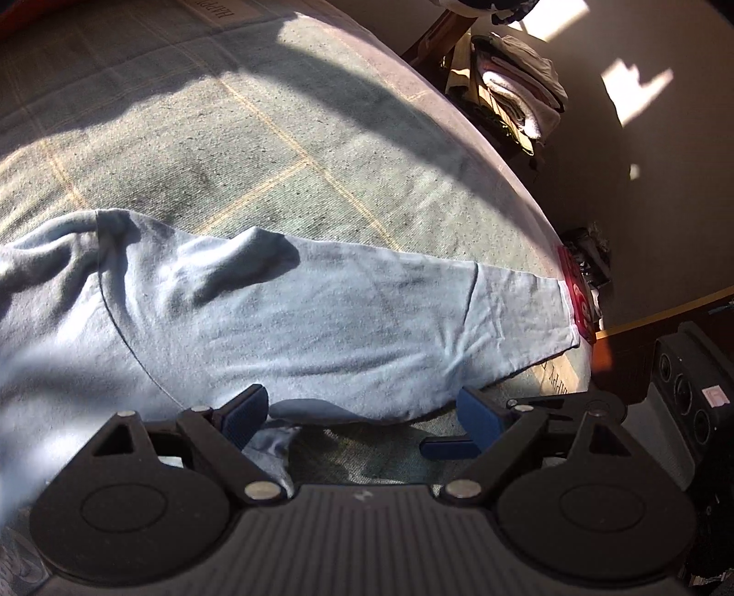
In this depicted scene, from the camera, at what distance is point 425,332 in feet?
0.817

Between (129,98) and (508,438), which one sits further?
(129,98)

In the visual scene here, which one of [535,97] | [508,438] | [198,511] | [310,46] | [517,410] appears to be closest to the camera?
[198,511]

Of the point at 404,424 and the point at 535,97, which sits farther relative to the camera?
the point at 535,97

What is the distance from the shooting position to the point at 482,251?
0.323 m

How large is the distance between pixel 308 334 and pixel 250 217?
86mm

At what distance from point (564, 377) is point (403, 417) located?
257 millimetres

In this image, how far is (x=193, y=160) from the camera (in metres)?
0.195

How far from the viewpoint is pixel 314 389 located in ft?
0.618

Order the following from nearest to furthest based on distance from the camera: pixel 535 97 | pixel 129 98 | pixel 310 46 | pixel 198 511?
pixel 198 511
pixel 129 98
pixel 310 46
pixel 535 97

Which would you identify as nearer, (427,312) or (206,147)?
(206,147)

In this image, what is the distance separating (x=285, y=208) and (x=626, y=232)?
1.507 meters

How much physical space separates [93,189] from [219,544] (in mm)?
212

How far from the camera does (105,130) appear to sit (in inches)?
6.45

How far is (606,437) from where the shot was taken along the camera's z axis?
7.8 cm

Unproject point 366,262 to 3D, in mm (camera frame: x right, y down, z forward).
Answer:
(2, -33, 241)

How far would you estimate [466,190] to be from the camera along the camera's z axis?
13.33 inches

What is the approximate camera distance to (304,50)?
28.9cm

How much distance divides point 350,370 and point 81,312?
16.0 centimetres

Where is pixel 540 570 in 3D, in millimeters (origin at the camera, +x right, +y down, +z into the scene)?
(26, 39, 34)

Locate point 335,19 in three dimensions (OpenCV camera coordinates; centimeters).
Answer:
(-4.0, -41.0, 35.3)

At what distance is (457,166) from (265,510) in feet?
1.221

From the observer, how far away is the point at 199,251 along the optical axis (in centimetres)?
17.8
